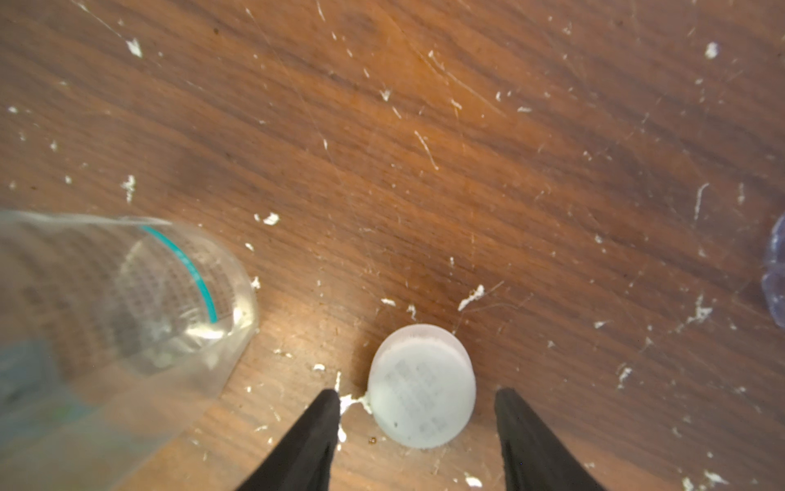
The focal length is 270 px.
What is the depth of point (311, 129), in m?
0.108
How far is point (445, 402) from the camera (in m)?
0.100
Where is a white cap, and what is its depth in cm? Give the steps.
Position in the image: (420, 387)
Edges: (368, 377), (475, 395)
Size in the image = √((475 - 368)² + (395 - 377)²) = 109 px
Real size ≈ 3.9 cm
Distance from the camera = focal length · real size / size in the image = 270 · 3.9 / 109 = 9.7 cm
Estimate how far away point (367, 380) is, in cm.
11.1
